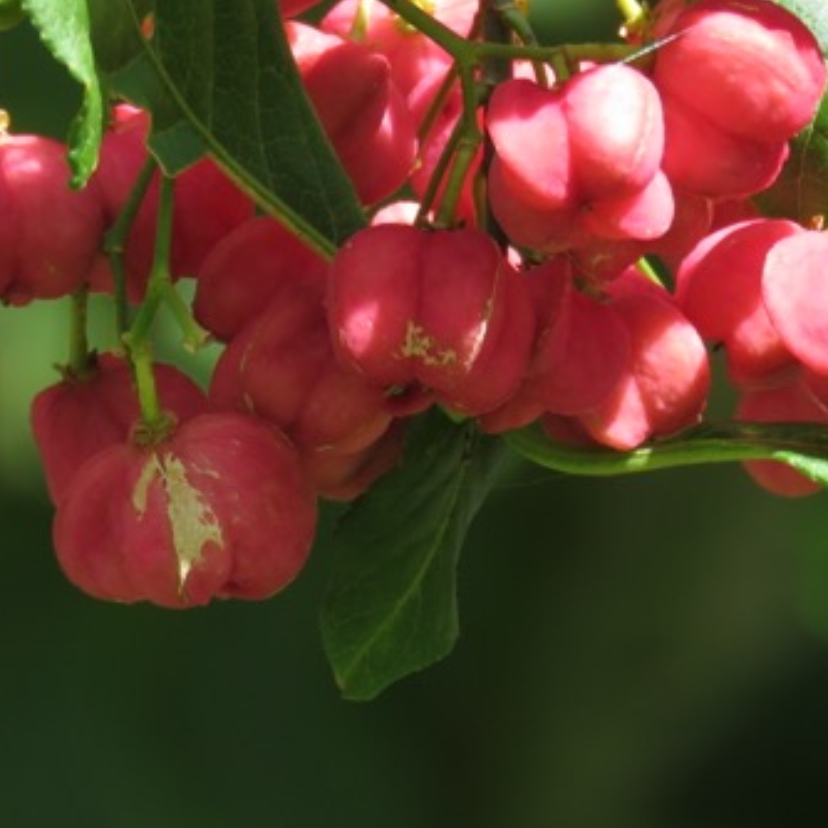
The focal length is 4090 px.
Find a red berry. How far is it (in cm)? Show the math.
Pixel: (189, 516)
Edges: (55, 541), (313, 494)
Size in the image = √((313 - 55)² + (541 - 494)²) = 262 px
Physical size ≈ 1.4 cm
Depth = focal length · physical size / size in the image = 4090 · 1.4 / 262 = 21.9 cm
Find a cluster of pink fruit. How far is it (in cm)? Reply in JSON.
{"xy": [440, 266], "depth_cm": 22.1}
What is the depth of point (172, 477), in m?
0.226
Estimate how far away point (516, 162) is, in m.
0.220
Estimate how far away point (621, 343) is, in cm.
23.1
